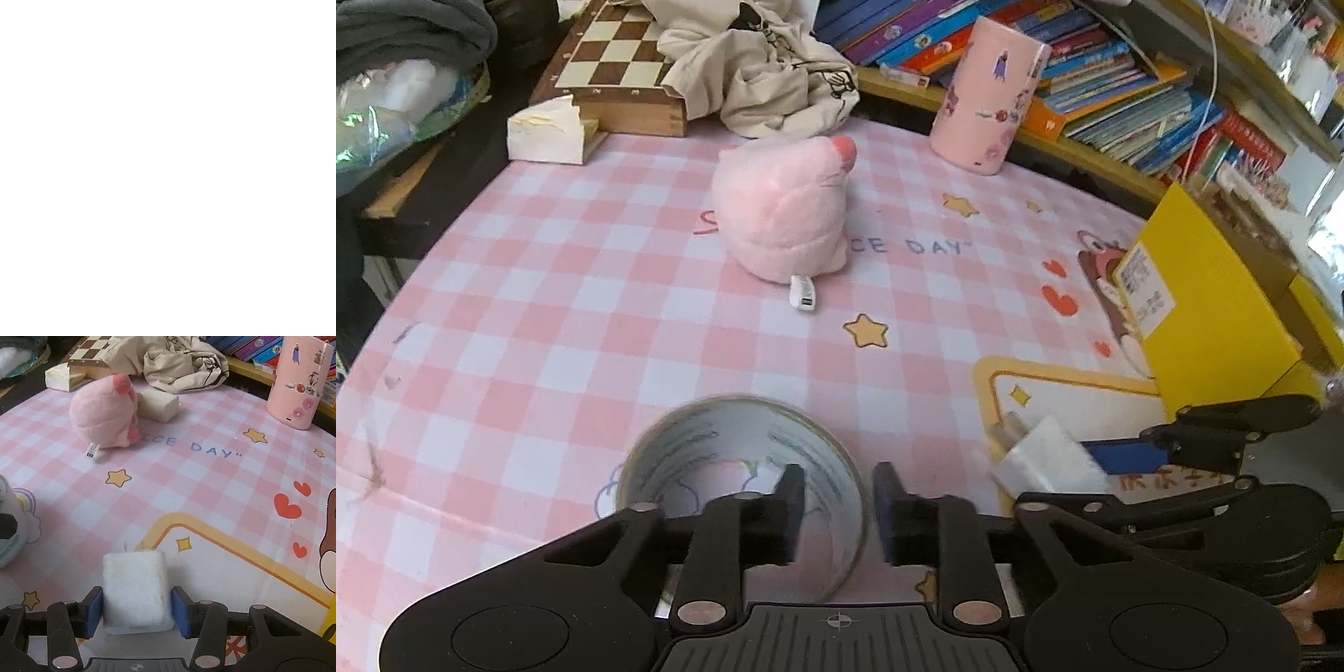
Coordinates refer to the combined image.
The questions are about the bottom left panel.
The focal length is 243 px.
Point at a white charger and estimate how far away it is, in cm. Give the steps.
Position in the image: (134, 583)
Endpoints: (135, 551), (139, 633)
Apparent size = √((139 - 135)² + (633 - 551)²) = 82 px
Real size ≈ 4.8 cm
Depth = focal length × real size / apparent size = 243 × 4.8 / 82 = 14.2 cm
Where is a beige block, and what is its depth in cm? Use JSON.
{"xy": [159, 404], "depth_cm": 28.1}
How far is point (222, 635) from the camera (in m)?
0.070
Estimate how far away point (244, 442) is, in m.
0.275
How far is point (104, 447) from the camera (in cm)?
27.2
